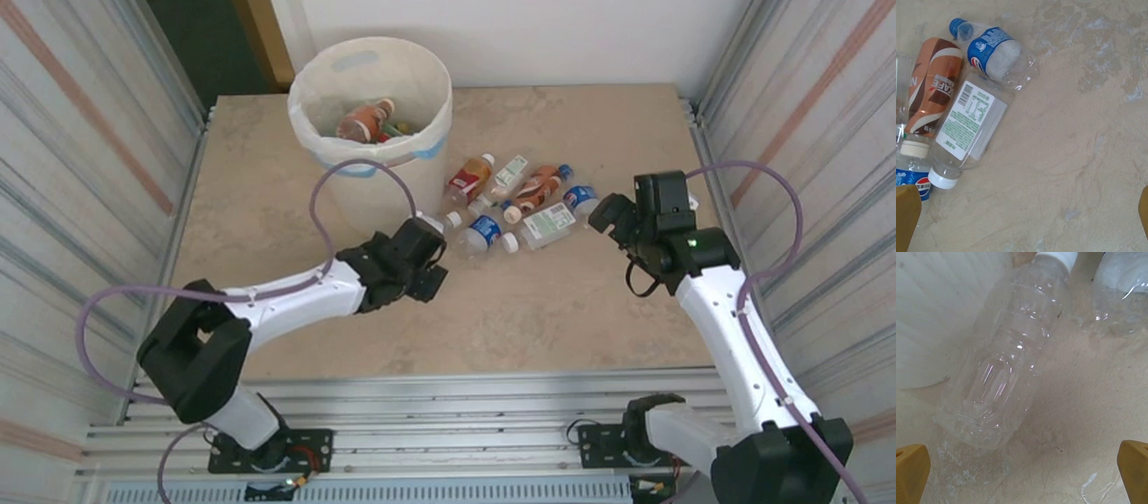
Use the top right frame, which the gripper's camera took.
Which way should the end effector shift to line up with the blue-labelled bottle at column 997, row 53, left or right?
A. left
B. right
A. left
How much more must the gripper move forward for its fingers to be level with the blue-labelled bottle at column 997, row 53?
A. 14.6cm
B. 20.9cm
B. 20.9cm
